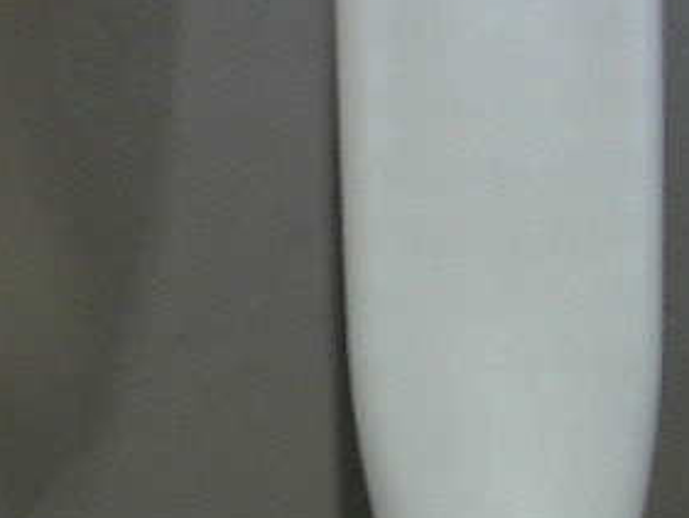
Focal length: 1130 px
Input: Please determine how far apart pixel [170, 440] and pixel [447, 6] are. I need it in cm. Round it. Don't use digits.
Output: Thirteen centimetres.
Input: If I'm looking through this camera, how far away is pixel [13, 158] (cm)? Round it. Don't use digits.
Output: Twenty-three centimetres.
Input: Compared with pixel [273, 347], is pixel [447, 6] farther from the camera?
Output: No.
